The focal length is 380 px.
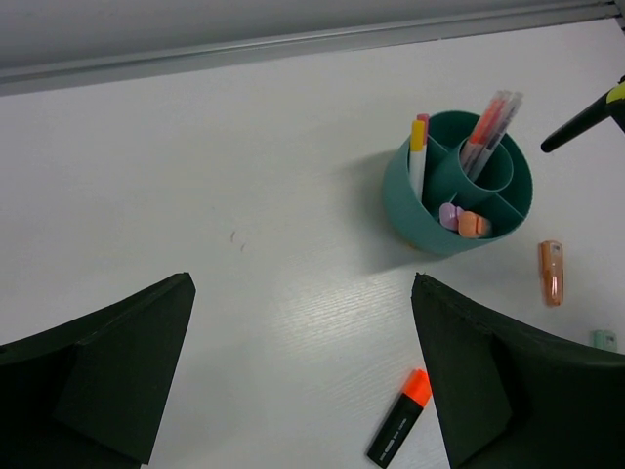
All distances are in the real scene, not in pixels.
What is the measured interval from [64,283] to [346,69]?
1.388 ft

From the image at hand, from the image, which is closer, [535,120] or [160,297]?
[160,297]

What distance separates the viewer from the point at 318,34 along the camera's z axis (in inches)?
21.52

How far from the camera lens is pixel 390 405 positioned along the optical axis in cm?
40.8

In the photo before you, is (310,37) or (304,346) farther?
(310,37)

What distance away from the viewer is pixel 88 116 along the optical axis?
425 mm

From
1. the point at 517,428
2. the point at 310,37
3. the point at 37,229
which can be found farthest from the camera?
the point at 310,37

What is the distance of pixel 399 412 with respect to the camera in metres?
0.399

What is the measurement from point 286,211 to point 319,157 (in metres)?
0.083

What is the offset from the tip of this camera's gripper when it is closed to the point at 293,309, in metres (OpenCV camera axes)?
(-0.018, 0.062, 0.266)

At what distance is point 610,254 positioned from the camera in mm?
529

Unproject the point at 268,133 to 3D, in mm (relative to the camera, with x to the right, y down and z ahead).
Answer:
(-59, -123, 466)

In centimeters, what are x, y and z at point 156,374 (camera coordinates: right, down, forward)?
(-4.9, 4.3, 11.8)

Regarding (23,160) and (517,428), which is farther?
(23,160)

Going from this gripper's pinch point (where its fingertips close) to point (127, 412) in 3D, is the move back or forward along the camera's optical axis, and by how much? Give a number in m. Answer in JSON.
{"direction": "back", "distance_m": 0.050}

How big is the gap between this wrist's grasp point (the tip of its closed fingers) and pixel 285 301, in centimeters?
27.3

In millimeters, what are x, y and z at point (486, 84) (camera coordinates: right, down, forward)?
(255, -224, 567)

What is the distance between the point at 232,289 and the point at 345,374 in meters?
0.150

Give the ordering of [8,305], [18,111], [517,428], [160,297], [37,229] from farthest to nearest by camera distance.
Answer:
[18,111], [37,229], [8,305], [160,297], [517,428]

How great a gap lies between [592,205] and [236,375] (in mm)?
537

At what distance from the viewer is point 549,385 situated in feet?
0.203

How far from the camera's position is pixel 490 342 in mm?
83

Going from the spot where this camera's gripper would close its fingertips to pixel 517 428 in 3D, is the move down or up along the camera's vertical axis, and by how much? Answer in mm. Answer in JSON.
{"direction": "down", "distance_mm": 18}

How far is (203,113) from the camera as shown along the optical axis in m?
0.456

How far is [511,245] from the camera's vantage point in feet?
1.633

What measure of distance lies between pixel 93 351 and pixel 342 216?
384 millimetres

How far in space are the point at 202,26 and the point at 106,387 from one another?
0.518m
